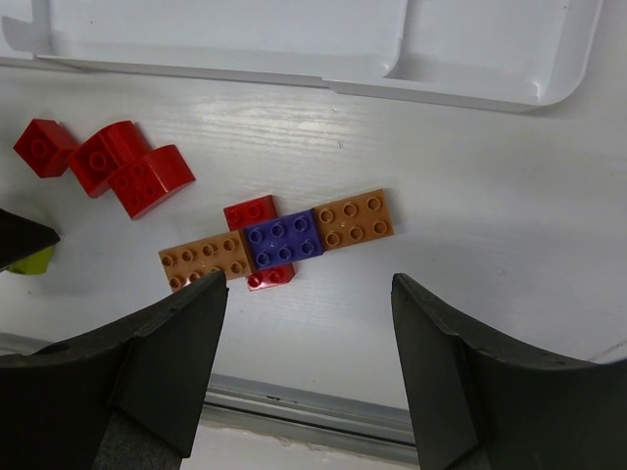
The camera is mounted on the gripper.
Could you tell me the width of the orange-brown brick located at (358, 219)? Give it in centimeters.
3.0 centimeters.
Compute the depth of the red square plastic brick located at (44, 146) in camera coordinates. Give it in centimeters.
28.5 centimeters.
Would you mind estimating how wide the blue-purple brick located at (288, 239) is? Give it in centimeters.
3.0 centimeters.
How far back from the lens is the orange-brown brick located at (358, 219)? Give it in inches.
10.0 inches.
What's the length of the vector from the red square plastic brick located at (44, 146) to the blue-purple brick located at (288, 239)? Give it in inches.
7.9 inches.
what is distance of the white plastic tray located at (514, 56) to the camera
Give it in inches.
9.1 inches.
